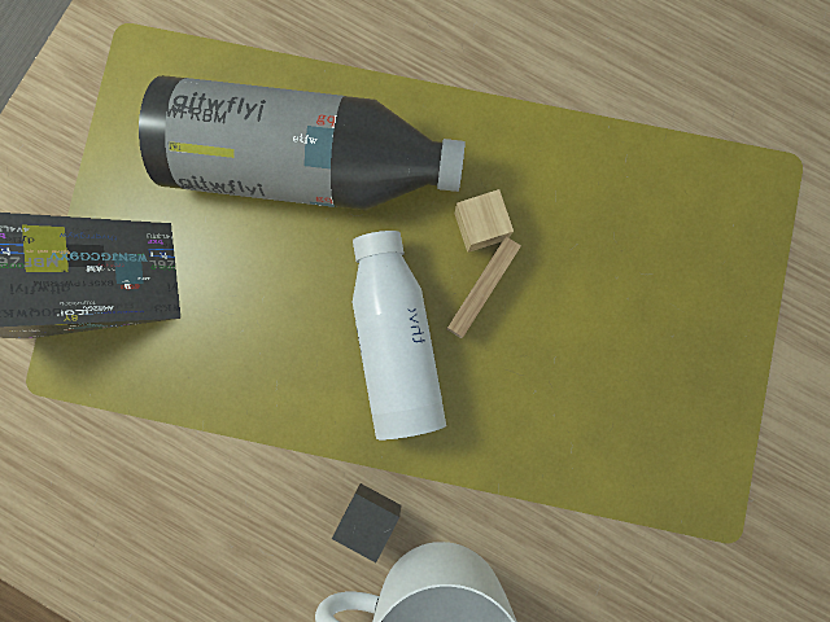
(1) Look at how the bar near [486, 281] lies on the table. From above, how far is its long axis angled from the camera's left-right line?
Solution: roughly 57°
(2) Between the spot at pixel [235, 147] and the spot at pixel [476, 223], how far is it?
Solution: roughly 0.15 m
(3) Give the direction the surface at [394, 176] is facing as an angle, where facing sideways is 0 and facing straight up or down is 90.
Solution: roughly 39°
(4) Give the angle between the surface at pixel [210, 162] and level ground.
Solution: roughly 43°
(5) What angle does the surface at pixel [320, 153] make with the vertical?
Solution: roughly 69°
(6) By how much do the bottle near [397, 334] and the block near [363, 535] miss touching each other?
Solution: roughly 0.03 m
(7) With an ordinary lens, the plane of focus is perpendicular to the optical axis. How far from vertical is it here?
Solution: roughly 86°
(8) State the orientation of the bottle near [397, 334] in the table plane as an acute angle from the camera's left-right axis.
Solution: roughly 80°
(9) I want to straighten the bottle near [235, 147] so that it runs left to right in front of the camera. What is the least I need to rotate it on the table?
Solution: roughly 7°
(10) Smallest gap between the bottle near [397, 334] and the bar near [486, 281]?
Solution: roughly 0.01 m
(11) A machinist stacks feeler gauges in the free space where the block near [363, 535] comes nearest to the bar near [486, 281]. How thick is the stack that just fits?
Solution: roughly 0.11 m
